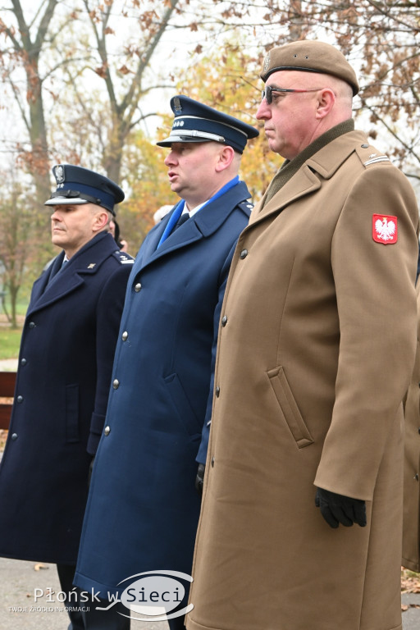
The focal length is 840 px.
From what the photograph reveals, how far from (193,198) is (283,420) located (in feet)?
4.18

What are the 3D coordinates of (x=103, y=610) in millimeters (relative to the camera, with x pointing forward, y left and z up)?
(3410, 431, -1201)

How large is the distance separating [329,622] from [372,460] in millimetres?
499

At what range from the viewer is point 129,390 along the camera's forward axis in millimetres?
3160

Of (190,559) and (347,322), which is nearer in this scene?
(347,322)

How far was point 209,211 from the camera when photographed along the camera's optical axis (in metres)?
3.27

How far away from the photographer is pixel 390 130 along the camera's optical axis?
22.0 ft

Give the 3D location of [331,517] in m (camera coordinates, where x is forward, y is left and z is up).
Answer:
(2.25, -0.33, -0.54)

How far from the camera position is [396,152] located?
7270mm

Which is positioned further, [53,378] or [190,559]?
[53,378]

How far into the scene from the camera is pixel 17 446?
3.89 meters

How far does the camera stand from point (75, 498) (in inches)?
151

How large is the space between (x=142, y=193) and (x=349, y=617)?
22144mm

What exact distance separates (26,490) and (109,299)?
0.95 m

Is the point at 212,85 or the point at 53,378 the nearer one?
the point at 53,378

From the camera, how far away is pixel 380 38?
660cm

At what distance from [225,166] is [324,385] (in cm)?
130

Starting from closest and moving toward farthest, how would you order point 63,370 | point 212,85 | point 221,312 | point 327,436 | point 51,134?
1. point 327,436
2. point 221,312
3. point 63,370
4. point 212,85
5. point 51,134

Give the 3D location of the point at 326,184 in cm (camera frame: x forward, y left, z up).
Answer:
(248, -34, 39)

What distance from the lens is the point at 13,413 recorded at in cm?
399

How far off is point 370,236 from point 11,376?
4.17 meters

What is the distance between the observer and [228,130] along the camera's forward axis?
3.39m

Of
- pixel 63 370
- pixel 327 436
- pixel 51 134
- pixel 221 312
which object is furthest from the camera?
pixel 51 134
